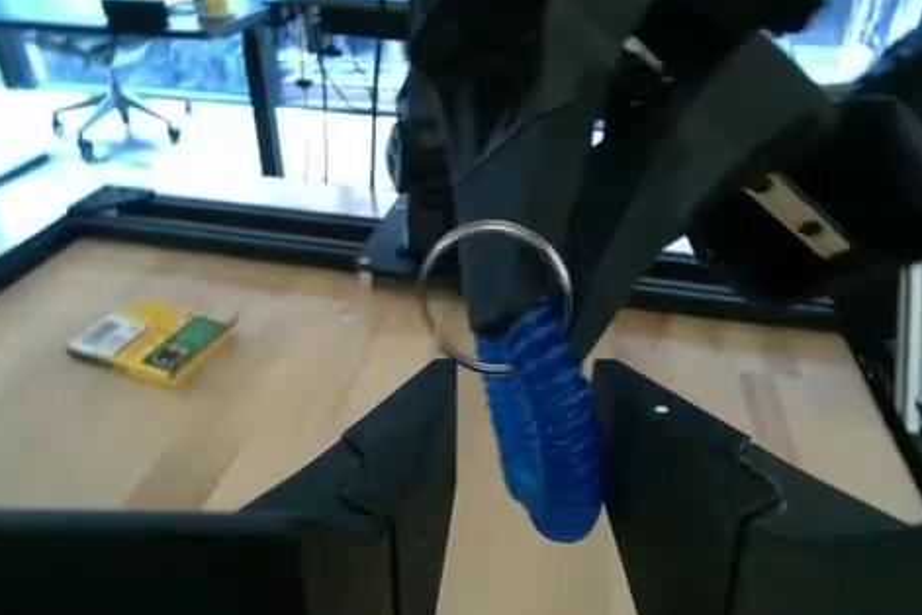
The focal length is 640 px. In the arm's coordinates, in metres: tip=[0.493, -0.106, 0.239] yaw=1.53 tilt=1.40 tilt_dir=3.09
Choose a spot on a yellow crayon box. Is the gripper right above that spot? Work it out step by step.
Yellow crayon box: at (155, 339)
Going straight down, the gripper lands at: (522, 388)
Error right in the picture: about -0.239 m
Error up in the picture: about 0.310 m
Picture right, in the arm's axes = (cos(yaw), sin(yaw)) = (cos(1.53), sin(1.53)) = (0.041, 0.999)
Picture up, in the arm's axes = (-sin(yaw), cos(yaw)) = (-0.999, 0.041)
Move = error right * picture right + error up * picture up = -0.239 * (0.041, 0.999) + 0.310 * (-0.999, 0.041) = (-0.319, -0.226) m
Target = tip + move = (0.493, -0.106) + (-0.319, -0.226) = (0.174, -0.332) m
Length of the move = sqrt((-0.319)^2 + (-0.226)^2) = 0.391 m
Lined up (within 0.02 m)? 0.391 >= 0.02, so no
